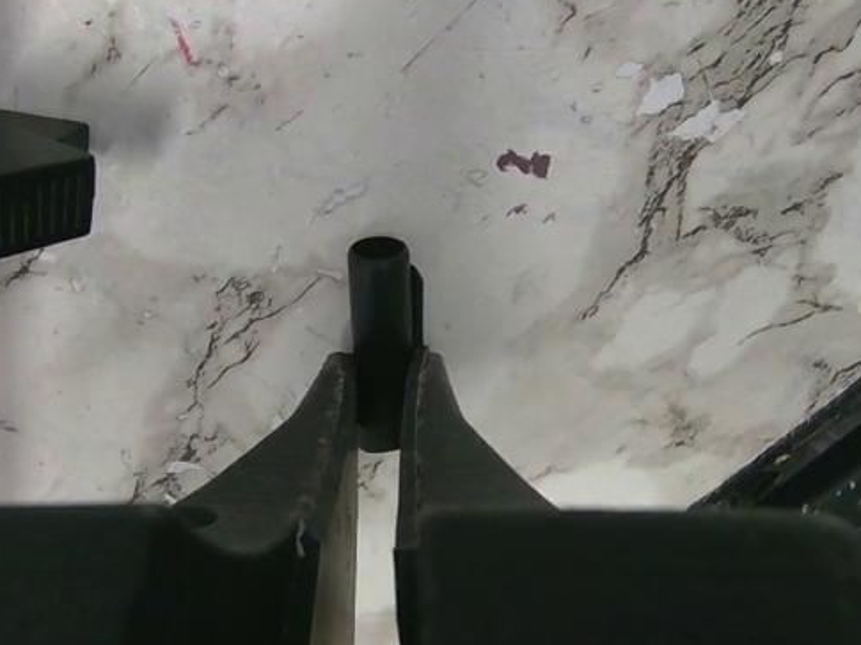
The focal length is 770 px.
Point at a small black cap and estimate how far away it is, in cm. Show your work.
Pixel: (380, 290)
Edge pixels: (352, 344), (416, 344)
Span in pixels = 416 − 352 = 64 px
True span ≈ 1.2 cm
Depth = focal length × true span ÷ span in pixels = 770 × 1.2 ÷ 64 = 14.4 cm
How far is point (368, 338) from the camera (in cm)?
14.2
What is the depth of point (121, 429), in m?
0.154
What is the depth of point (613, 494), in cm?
17.7
